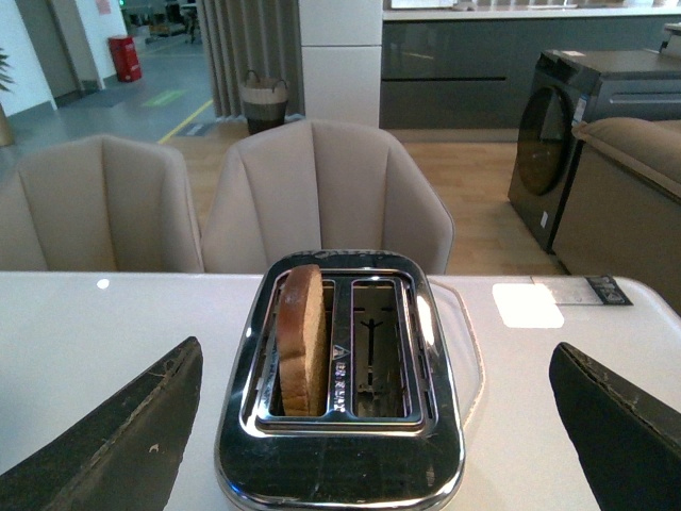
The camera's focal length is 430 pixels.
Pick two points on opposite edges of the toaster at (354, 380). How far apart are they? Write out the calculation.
Real size ≈ 14.9 cm
Opposite edges: (230, 380), (453, 380)
Size in the image = 453 - 230 = 223 px
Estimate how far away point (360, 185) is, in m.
0.881
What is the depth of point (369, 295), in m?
0.380
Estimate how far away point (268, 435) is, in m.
0.247
